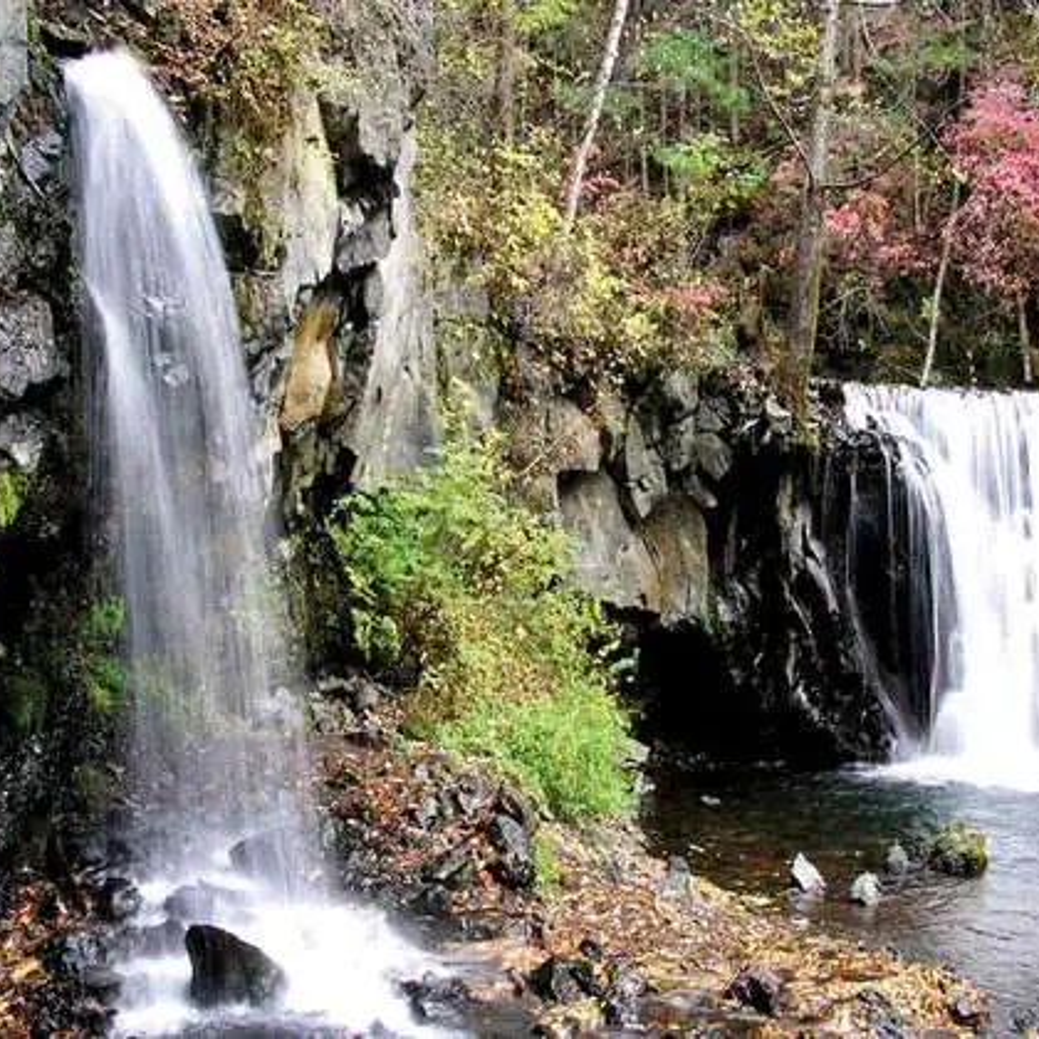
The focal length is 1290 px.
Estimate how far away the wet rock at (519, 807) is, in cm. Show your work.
Edges: (497, 793), (538, 820)
True size ≈ 32.7 cm
Size in the image = √((538 − 497)² + (820 − 793)²) = 49 px
Distance = focal length × true size / size in the image = 1290 × 32.7 / 49 = 860.9 cm
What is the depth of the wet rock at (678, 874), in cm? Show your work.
Edges: (678, 856), (678, 897)
True size ≈ 29.0 cm
Size in the image = 897 − 856 = 41 px
Distance = focal length × true size / size in the image = 1290 × 29.0 / 41 = 912.4 cm
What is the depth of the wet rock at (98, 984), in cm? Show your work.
Edges: (81, 979), (121, 980)
True size ≈ 19.6 cm
Size in the image = √((121 − 81)² + (980 − 979)²) = 40 px
Distance = focal length × true size / size in the image = 1290 × 19.6 / 40 = 632.1 cm
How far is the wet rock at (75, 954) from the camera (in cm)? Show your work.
Edges: (43, 951), (108, 951)
True size ≈ 32.0 cm
Size in the image = 108 − 43 = 65 px
Distance = focal length × true size / size in the image = 1290 × 32.0 / 65 = 635.1 cm
